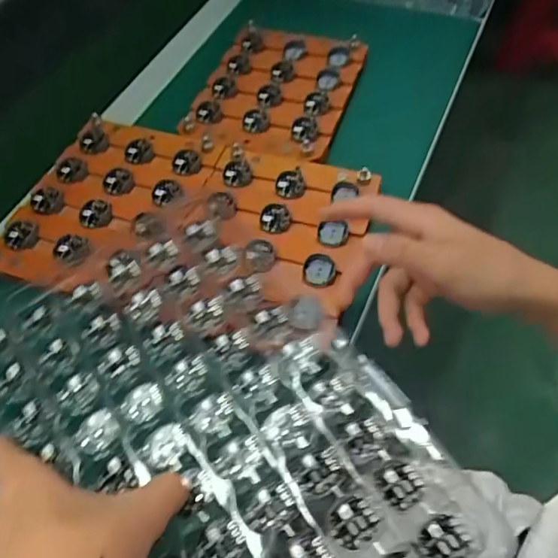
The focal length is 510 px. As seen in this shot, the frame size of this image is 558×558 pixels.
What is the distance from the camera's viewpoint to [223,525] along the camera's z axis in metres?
0.266

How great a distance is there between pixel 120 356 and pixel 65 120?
608mm

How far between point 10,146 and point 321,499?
83.8 cm

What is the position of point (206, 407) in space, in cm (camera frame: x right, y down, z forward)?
(-4.3, 7.6, 30.2)

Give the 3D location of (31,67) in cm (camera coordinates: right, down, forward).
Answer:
(-34.6, -29.6, 70.9)

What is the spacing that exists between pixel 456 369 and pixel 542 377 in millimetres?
192

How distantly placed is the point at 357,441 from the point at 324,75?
1.294 feet

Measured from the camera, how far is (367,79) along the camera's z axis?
0.579 m

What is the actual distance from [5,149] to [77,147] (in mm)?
485

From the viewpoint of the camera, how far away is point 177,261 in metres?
0.371

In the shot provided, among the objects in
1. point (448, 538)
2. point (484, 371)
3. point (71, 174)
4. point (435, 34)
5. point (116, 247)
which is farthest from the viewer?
point (484, 371)

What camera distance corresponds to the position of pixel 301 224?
16.66 inches

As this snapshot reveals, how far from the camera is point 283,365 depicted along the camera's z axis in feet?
1.012

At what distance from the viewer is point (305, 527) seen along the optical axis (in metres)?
0.262

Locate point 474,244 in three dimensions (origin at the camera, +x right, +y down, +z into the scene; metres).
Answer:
(0.121, -0.021, 0.313)

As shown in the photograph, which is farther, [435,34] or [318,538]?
[435,34]

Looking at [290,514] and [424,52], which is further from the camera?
[424,52]

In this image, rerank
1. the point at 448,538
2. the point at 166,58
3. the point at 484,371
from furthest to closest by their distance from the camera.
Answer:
the point at 484,371 > the point at 166,58 > the point at 448,538

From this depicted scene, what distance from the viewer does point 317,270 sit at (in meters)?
0.395

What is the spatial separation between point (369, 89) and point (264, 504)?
490mm

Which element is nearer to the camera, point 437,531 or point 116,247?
point 437,531

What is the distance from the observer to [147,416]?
0.985 ft

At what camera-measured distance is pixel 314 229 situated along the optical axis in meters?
0.421
